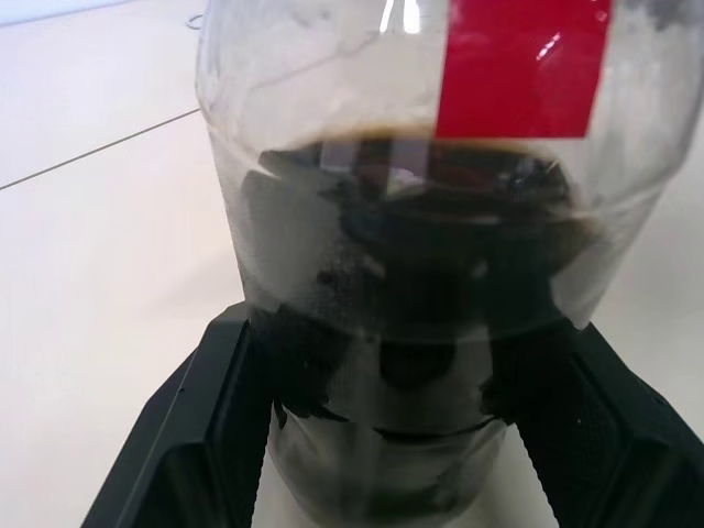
Distance between the surface at (563, 393) and the surface at (549, 377) please
(Unit: millimetres)
Answer:
3 millimetres.
Please report the distance between the lens and the surface at (141, 447).
[A] 168 millimetres
[B] 58 millimetres
[C] 286 millimetres
[D] 99 millimetres
Answer:
B
Estimate how far the surface at (569, 438) lies from the surface at (422, 429) in the physical scene.
[A] 36 millimetres
[B] 23 millimetres
Answer:
B
How far is it from the surface at (229, 378) over to the surface at (141, 447)? (Unit: millimetres)
Answer:
14 millimetres.
What's the camera's distance to the surface at (549, 377)?
[A] 72 millimetres
[B] 39 millimetres
[C] 22 millimetres
Answer:
A
Find the depth of the surface at (563, 393).
[A] 69 millimetres
[B] 35 millimetres
Answer:
A
